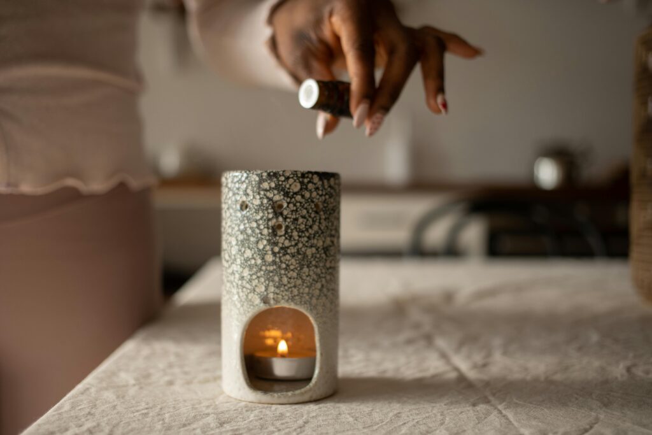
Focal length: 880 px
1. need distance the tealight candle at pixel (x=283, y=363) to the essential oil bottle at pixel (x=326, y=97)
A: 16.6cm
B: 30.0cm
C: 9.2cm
A
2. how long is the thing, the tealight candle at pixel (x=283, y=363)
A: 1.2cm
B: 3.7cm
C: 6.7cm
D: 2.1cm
B
